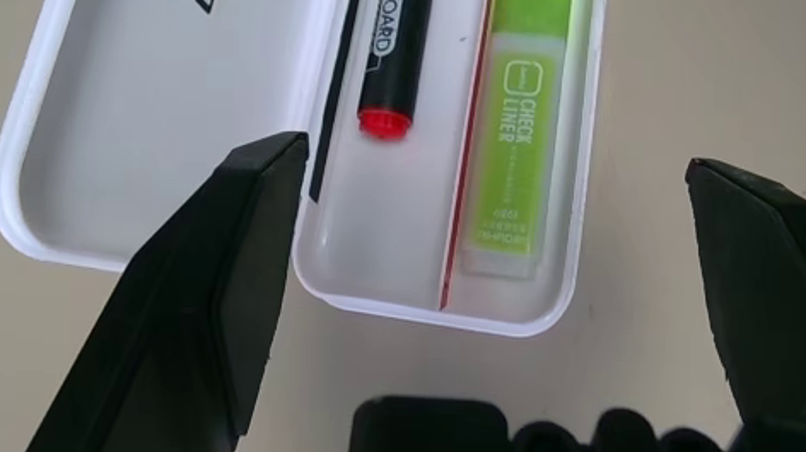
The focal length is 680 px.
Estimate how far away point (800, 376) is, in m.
0.084
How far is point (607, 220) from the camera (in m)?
0.209
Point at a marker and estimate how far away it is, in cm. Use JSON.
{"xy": [390, 89], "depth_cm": 21.9}
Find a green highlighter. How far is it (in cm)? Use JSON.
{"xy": [530, 23], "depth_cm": 22.3}
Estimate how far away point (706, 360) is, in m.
0.192
